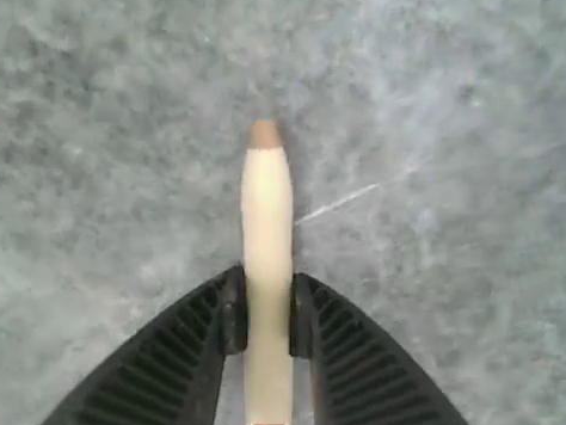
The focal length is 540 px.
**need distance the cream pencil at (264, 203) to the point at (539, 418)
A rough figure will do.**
10 centimetres

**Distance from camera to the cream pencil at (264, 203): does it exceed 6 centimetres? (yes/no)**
Yes

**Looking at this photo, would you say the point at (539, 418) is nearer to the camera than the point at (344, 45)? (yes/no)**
No

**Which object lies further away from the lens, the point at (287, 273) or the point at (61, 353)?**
The point at (61, 353)

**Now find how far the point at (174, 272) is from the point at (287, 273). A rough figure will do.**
3 centimetres

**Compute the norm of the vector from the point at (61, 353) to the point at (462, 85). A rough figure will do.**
13 centimetres

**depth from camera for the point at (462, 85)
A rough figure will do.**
13 centimetres

